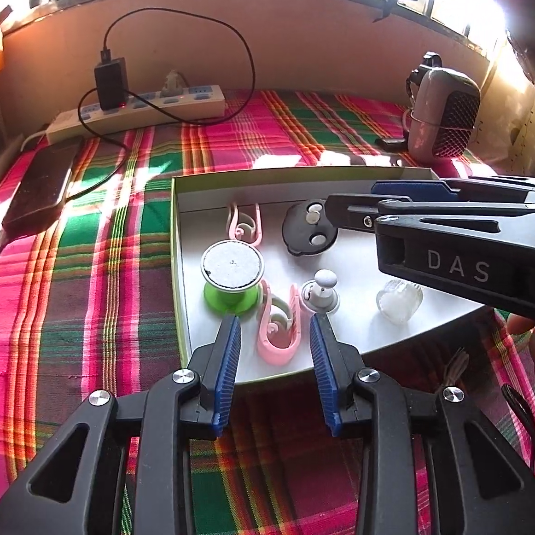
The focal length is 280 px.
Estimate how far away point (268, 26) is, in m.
0.357
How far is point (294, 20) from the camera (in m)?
0.356
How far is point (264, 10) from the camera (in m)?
0.332
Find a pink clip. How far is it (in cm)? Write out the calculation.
Location: (280, 330)
Edges: (259, 322), (300, 324)
Size in pixels = √((300 − 259)² + (324 − 322)²) = 41 px
Physical size ≈ 2.2 cm
Depth = focal length × physical size ÷ size in pixels = 280 × 2.2 ÷ 41 = 15.0 cm
